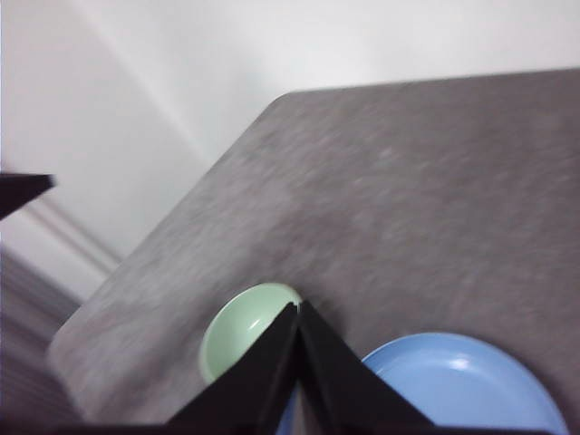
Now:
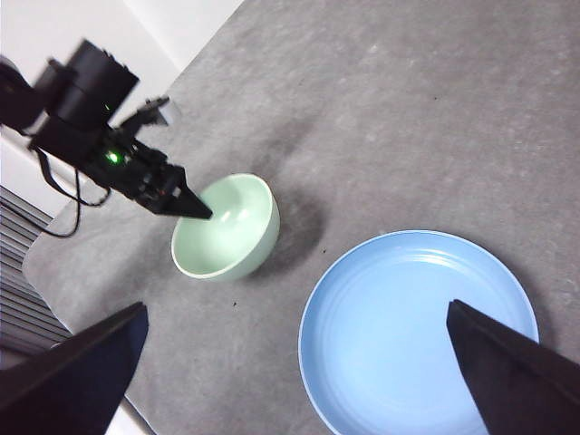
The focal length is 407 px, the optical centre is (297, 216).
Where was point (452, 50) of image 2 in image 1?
[461, 156]
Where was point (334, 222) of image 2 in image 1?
[356, 320]
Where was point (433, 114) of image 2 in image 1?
[447, 215]
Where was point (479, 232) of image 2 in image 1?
[503, 335]
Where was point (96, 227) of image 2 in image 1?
[122, 315]
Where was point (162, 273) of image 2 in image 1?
[184, 366]
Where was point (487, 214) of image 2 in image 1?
[508, 316]
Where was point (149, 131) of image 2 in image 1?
[176, 223]
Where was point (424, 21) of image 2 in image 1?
[433, 129]
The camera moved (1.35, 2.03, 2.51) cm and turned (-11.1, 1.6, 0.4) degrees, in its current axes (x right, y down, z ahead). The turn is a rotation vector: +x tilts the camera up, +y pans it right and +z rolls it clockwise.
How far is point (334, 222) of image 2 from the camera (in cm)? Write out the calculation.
Same point in image 1: (356, 320)
Lens distortion: small
Without the rotation = (356, 320) rotated by (11.1, -1.6, -0.4) degrees = (343, 238)
Parallax in y = 238 − 222 = 16 px
Pixels from centre = 238 − 216 = 22 px
Depth = (focal length × move down − pixels from centre × move ahead) ÷ parallax = (407 × 2.03 − 22 × 2.51) ÷ 16 = (826.21 − 55.22) ÷ 16 = 770.99 ÷ 16 = 48.2 cm
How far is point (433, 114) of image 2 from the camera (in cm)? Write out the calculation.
Same point in image 1: (447, 215)
Lens distortion: small
Without the rotation = (447, 215) rotated by (11.1, -1.6, -0.4) degrees = (437, 134)
Parallax in y = 134 − 114 = 20 px
Pixels from centre = 134 − 216 = -82 px
Depth = (focal length × move down − pixels from centre × move ahead) ÷ parallax = (407 × 2.03 − (-82) × 2.51) ÷ 20 = (826.21 − (-205.82)) ÷ 20 = 1032.03 ÷ 20 = 51.6 cm
